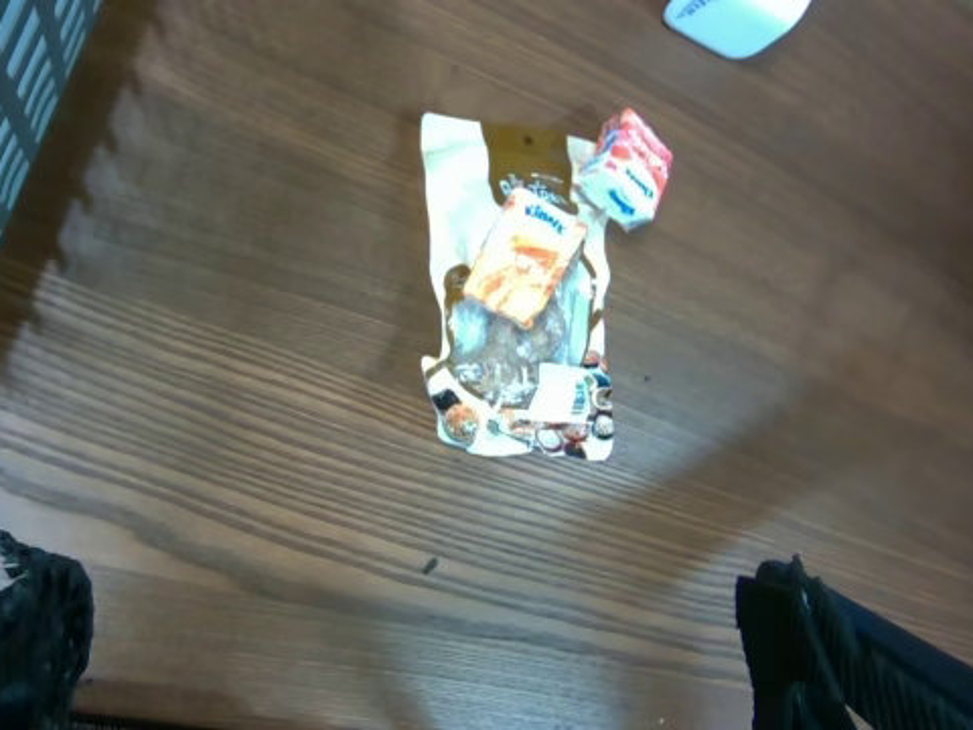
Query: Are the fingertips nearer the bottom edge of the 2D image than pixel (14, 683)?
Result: no
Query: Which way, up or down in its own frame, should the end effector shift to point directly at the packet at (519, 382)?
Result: down
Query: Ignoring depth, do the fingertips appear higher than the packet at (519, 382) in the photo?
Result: no
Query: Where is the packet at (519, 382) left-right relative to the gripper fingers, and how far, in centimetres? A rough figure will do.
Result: 7 to the right
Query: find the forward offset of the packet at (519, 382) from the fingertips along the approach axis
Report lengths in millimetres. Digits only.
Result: 314
